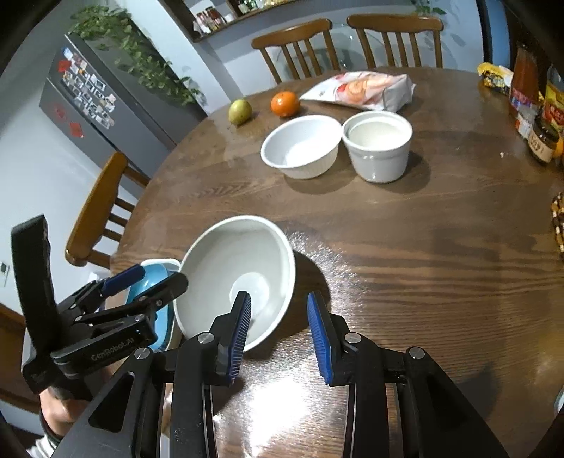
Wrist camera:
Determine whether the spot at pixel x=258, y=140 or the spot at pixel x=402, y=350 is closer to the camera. The nearer one is the spot at pixel x=402, y=350.
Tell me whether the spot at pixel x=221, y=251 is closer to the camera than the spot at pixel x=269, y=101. yes
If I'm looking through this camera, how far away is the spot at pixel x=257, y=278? That's 248 millimeters.
